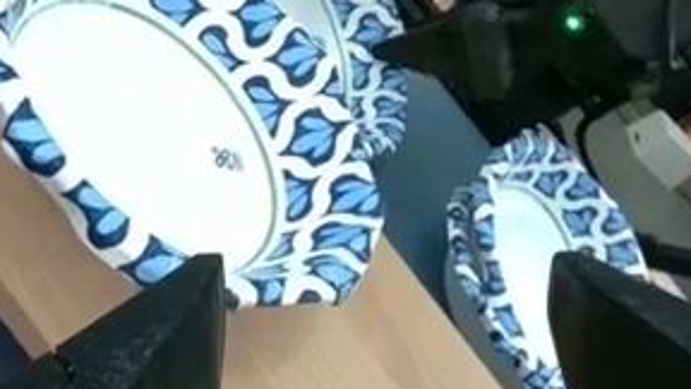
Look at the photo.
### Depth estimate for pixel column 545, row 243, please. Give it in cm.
It's 58.2cm away.

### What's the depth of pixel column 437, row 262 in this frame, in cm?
I'd estimate 53.9cm.

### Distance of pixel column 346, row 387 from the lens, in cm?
Pixel column 346, row 387 sits about 33.3cm away.

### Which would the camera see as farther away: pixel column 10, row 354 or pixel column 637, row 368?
Pixel column 10, row 354 is deeper.

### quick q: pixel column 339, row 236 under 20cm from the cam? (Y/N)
N

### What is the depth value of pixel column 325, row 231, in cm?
Roughly 31.6cm.

